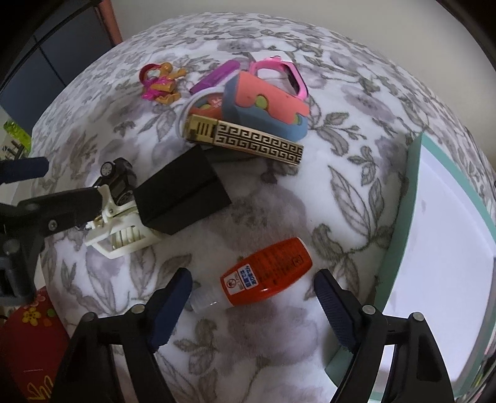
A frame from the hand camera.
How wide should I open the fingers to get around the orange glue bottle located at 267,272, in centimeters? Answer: The orange glue bottle located at 267,272: about 2.5 centimeters.
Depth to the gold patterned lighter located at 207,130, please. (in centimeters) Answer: It's about 9.5 centimeters away.
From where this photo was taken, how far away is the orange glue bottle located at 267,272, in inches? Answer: It's roughly 3.9 inches from the lens.
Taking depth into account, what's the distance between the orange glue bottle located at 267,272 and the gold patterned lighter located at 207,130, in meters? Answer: 0.084 meters or so.
